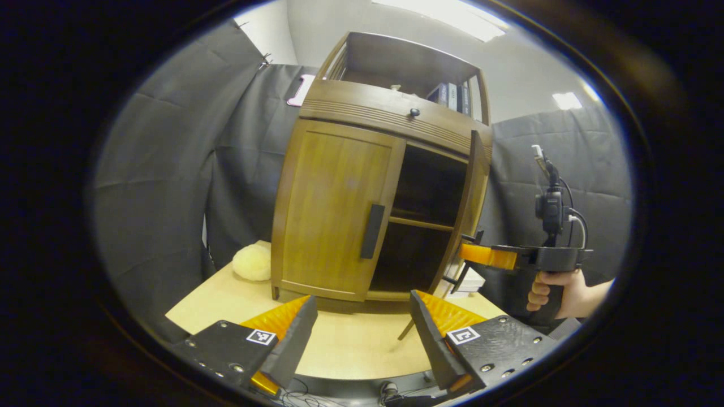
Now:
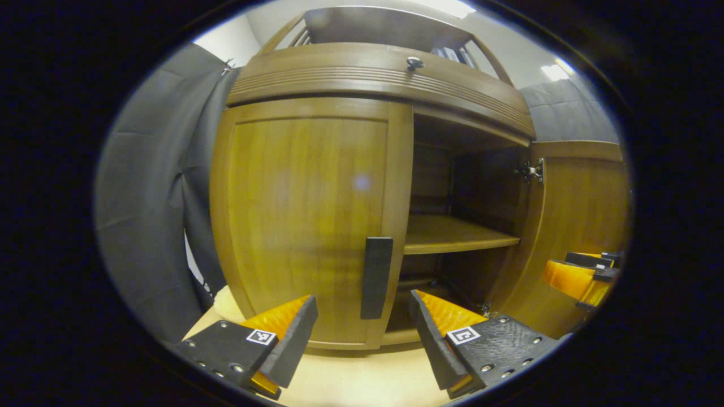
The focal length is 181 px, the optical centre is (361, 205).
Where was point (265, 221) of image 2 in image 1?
[314, 192]
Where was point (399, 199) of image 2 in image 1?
[389, 191]
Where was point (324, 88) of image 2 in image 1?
[360, 122]
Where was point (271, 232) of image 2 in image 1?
[316, 198]
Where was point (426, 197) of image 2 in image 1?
[413, 200]
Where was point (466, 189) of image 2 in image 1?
[444, 197]
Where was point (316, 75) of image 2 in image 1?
[356, 112]
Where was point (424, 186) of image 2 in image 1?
[413, 191]
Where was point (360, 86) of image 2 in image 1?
[379, 124]
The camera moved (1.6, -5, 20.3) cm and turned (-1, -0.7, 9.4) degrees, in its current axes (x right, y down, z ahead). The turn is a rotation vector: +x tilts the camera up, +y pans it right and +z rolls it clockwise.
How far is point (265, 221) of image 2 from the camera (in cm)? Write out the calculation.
In image 1: (314, 192)
Lens distortion: too large to triangulate
Estimated depth ≈ 21.8 cm
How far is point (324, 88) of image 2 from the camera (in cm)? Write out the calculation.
In image 1: (360, 122)
Lens distortion: too large to triangulate
Estimated depth ≈ 20.2 cm
